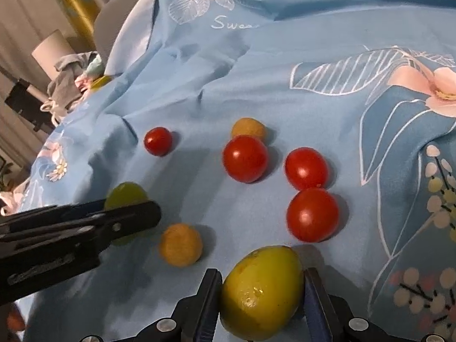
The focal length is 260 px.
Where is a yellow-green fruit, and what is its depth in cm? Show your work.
Pixel: (262, 291)
Edge pixels: (233, 269), (293, 315)
Apparent size = sqrt((293 - 233)^2 + (315 - 269)^2) = 76 px
Actual size ≈ 3.2 cm
Distance from the camera = focal length * actual size / apparent size = 260 * 3.2 / 76 = 10.9 cm
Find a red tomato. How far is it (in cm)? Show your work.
Pixel: (312, 210)
Edge pixels: (312, 188), (312, 242)
Apparent size = 242 - 188 = 54 px
Actual size ≈ 2.8 cm
Distance from the camera = focal length * actual size / apparent size = 260 * 2.8 / 54 = 13.5 cm
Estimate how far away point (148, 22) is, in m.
0.413
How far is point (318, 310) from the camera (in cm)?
8.8
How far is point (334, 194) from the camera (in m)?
0.153
